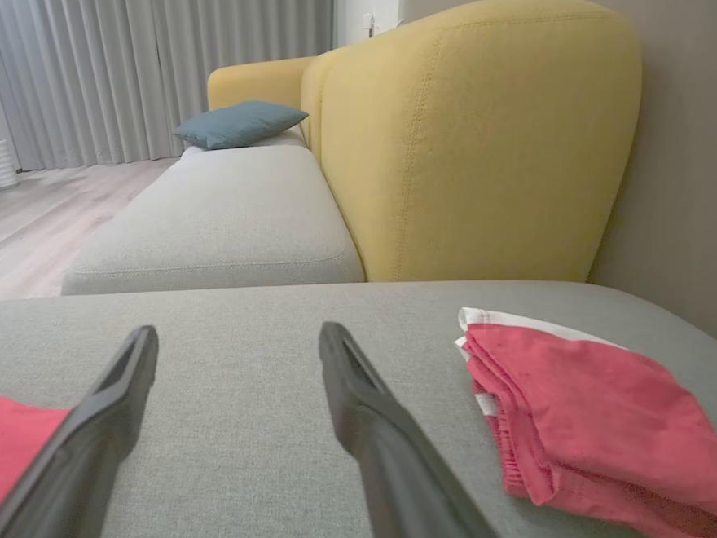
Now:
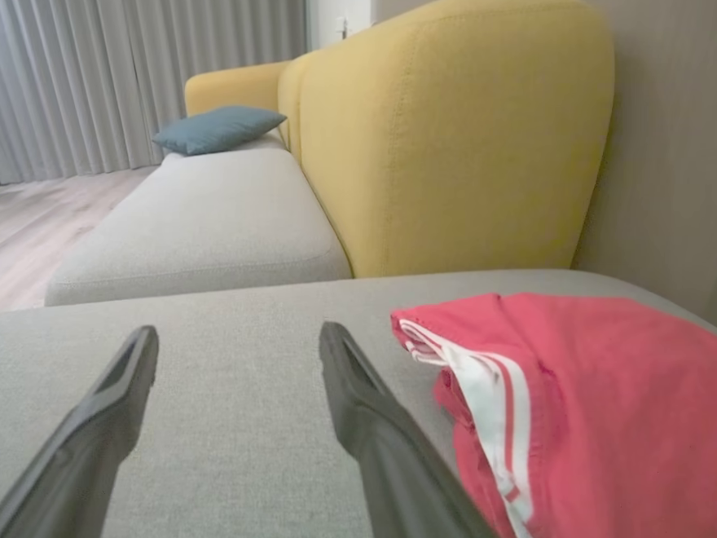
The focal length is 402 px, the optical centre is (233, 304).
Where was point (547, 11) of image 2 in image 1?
[575, 20]
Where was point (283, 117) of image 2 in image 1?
[304, 115]
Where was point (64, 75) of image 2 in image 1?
[89, 64]
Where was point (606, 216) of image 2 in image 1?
[625, 230]
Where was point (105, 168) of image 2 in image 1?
[125, 158]
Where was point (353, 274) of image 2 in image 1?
[365, 277]
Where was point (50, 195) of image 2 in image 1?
[71, 183]
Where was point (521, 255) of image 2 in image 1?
[536, 266]
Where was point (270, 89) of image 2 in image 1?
[293, 85]
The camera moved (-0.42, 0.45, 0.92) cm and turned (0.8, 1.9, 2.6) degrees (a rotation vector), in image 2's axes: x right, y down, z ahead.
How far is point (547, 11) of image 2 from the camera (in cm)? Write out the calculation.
In image 1: (575, 20)
Lens distortion: too large to triangulate
Estimated depth ~ 45.7 cm
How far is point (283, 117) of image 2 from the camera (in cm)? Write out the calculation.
In image 1: (304, 115)
Lens distortion: small
Corrected for the turn = (304, 115) rotated by (-0.8, -1.9, -2.6) degrees = (282, 120)
Disparity in y = 120 - 117 = 3 px, too small to triangulate
Estimated depth ~ 174.5 cm
